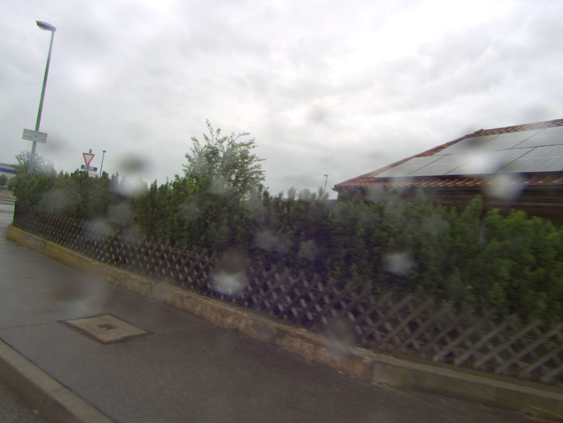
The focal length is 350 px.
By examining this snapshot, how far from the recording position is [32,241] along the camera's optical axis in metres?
7.86

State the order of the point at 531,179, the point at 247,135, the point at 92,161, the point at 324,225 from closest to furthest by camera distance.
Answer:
1. the point at 324,225
2. the point at 531,179
3. the point at 247,135
4. the point at 92,161

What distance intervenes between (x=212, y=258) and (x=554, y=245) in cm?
410

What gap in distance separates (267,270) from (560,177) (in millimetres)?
5189

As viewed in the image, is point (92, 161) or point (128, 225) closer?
point (128, 225)

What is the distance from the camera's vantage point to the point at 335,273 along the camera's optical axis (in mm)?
3977

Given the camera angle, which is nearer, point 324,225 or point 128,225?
point 324,225

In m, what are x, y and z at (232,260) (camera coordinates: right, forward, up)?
(-0.69, 4.89, -0.66)

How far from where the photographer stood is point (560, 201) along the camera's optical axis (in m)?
5.31

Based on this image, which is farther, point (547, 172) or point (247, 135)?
point (247, 135)

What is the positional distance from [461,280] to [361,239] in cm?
110

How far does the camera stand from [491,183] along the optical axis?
6237 millimetres

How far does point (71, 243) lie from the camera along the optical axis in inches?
265

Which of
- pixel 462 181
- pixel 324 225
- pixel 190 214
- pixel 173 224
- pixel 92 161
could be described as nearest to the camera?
pixel 324 225

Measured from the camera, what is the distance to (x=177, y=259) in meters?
4.97

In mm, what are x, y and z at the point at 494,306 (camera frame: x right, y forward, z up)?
(2118, 3354, -903)

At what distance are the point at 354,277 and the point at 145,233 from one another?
3704 mm

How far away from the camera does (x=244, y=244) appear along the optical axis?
15.3ft

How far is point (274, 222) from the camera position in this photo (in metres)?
4.45

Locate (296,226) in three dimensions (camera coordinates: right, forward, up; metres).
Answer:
(0.18, 4.23, -0.18)

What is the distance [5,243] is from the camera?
8.78m

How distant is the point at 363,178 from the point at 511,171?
4168mm

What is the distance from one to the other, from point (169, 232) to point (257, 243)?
1.76 m
